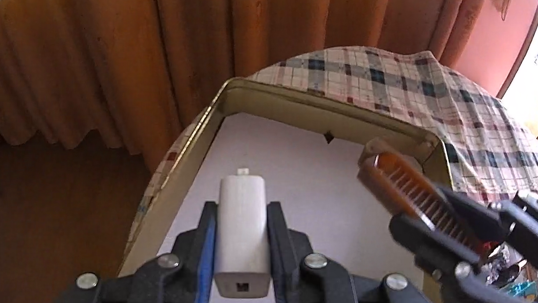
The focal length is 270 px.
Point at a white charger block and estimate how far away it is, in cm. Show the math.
Location: (242, 231)
Endpoints: (216, 234), (267, 232)
Span in the image = sqrt((267 - 216)**2 + (234 - 232)**2) = 51 px
True span ~ 1.9 cm
Depth = focal length * true span / span in the image = 270 * 1.9 / 51 = 10.1 cm
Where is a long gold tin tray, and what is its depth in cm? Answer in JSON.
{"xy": [319, 110], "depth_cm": 21.7}
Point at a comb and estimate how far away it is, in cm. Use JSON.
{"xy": [403, 181], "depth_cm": 12.3}
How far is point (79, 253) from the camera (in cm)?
72.0
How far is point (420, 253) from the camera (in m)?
0.09
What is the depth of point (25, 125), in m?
0.91
